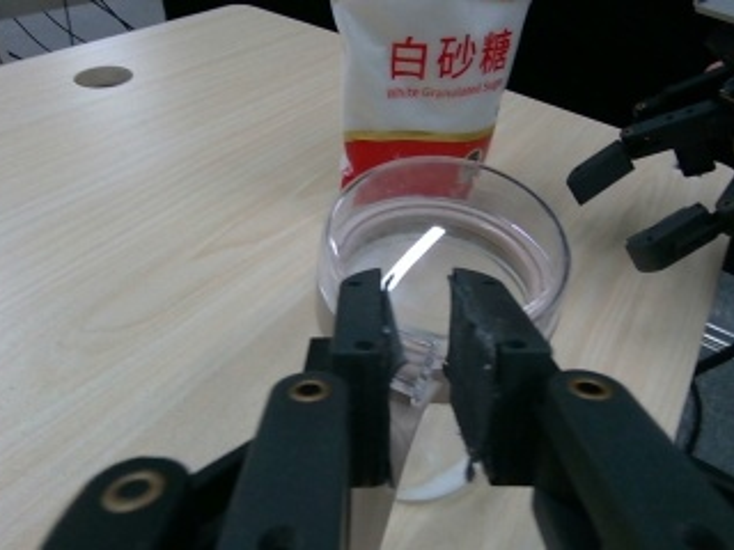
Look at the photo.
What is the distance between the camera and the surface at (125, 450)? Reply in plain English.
About 21.0 cm from the camera.

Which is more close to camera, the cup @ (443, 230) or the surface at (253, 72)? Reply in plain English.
The nearer one is the cup @ (443, 230).

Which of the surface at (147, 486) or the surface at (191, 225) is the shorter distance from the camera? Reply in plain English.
That's the surface at (147, 486).

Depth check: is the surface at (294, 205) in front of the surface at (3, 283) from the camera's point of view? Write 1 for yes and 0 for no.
0

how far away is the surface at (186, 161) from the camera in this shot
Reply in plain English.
The surface at (186, 161) sits about 37.0 cm away.

